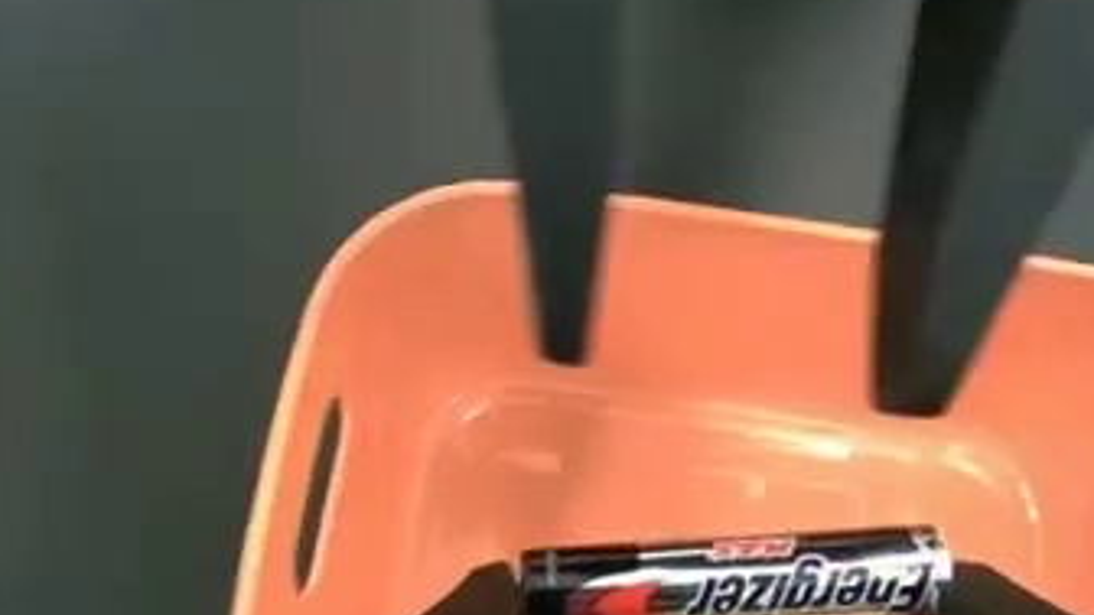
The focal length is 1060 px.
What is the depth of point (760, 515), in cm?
21.8
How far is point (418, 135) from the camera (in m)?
0.252
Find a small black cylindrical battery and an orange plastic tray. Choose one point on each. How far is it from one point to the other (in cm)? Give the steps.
Small black cylindrical battery: pixel (730, 593), depth ≈ 10.5 cm
Orange plastic tray: pixel (411, 405), depth ≈ 20.8 cm
Gap in the image plane ≈ 5.6 cm
Depth gap = 20.8 - 10.5 = 10.3 cm
Straight-line distance = √(gap in the image plane² + depth gap²) = √(5.6² + 10.3²) = 11.7 cm
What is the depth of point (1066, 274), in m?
0.182
